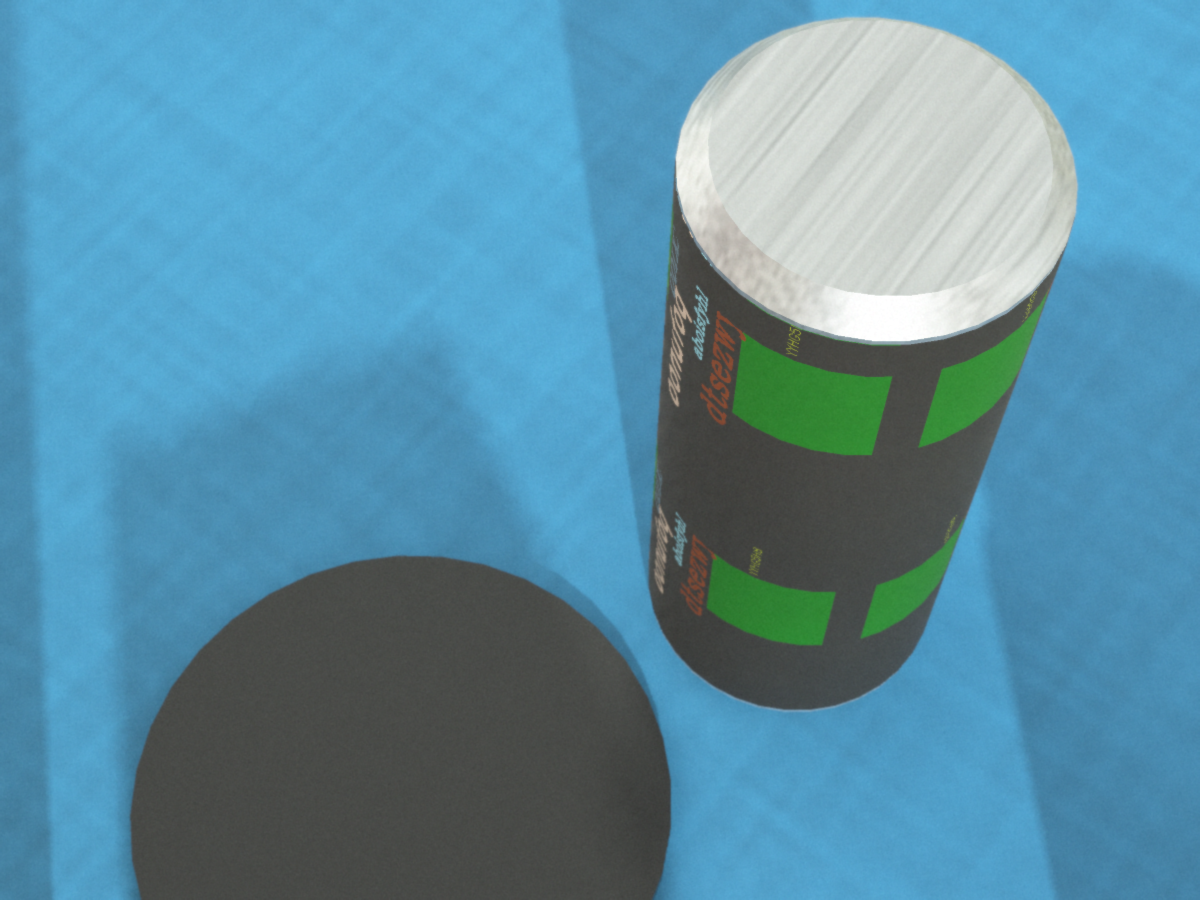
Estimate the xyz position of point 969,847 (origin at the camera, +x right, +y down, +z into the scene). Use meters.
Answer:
(0.065, 0.070, 0.353)

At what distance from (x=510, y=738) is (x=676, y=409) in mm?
87

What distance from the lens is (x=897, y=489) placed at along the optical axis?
287 millimetres

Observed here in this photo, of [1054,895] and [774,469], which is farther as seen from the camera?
[1054,895]

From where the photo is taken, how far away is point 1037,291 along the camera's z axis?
25.7 cm

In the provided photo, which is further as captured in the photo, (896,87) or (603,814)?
(603,814)

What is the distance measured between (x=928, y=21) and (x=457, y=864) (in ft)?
0.715

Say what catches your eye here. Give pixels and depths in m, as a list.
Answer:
- can (841, 345): 0.253 m

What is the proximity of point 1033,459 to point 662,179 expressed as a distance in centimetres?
9.9

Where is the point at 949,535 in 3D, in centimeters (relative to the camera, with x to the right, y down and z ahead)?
(5.6, 1.4, 31.8)

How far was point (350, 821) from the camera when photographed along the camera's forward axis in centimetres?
35.0

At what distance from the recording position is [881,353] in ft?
0.830

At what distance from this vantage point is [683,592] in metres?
0.341

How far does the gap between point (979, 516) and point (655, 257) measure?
3.39 inches

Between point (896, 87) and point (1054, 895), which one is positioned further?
point (1054, 895)

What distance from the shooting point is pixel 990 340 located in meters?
0.258

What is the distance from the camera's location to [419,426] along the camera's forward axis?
0.394 m

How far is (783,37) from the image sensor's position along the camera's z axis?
27.0 centimetres
